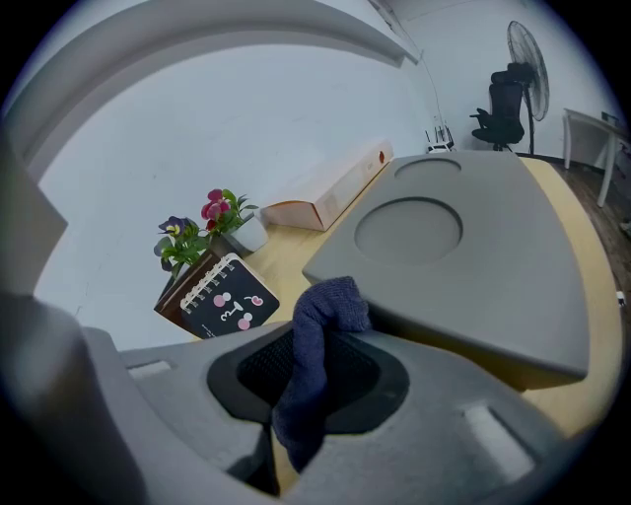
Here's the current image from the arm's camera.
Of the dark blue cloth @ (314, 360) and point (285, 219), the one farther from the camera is point (285, 219).
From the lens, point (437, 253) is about 7.2cm away.
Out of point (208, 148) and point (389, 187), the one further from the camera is point (208, 148).
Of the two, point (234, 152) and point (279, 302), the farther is point (234, 152).
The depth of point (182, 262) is 18.7cm.
